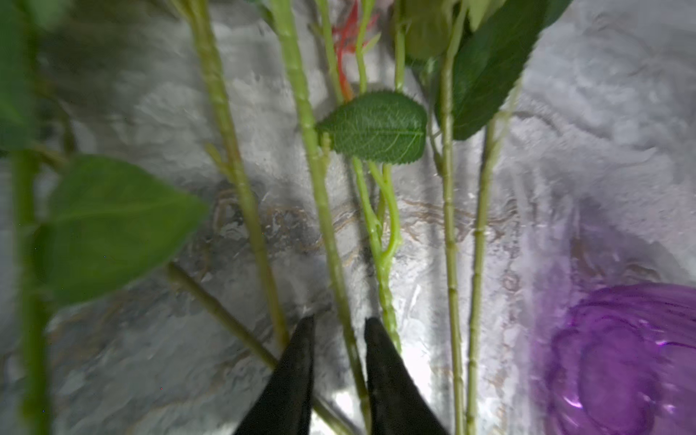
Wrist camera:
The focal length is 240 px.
depth from camera for the serrated cloth leaf at (376, 127)
approx. 0.099 m
How far off is the point at (172, 125) from whoever took this picture?
approx. 0.100 m
What's the range from the camera to the point at (140, 372)?
approx. 0.091 m
Given the point at (177, 322) and the point at (518, 390), return the one closer to the camera.
the point at (177, 322)
